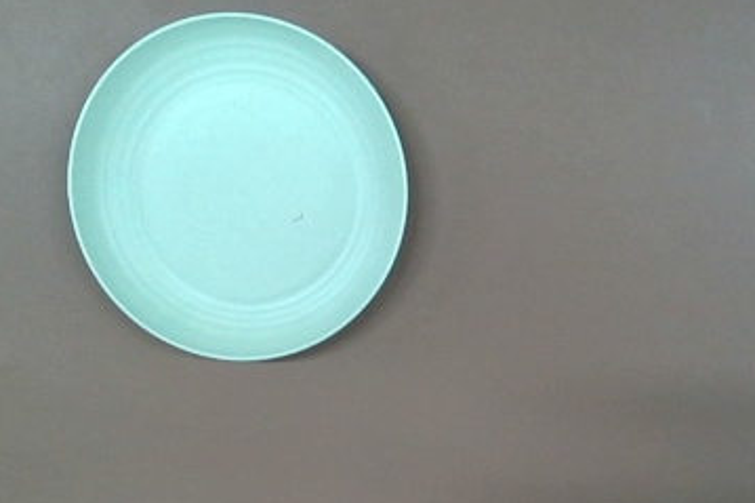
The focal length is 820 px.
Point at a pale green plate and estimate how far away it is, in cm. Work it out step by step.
Position in the image: (240, 186)
Edges: (237, 13), (237, 360)
Size in the image = 360 - 13 = 347 px
True size ≈ 22.9 cm
Distance = focal length * true size / size in the image = 820 * 22.9 / 347 = 54.1 cm
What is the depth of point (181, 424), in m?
0.598
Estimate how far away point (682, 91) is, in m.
0.540
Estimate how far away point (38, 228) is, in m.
0.572
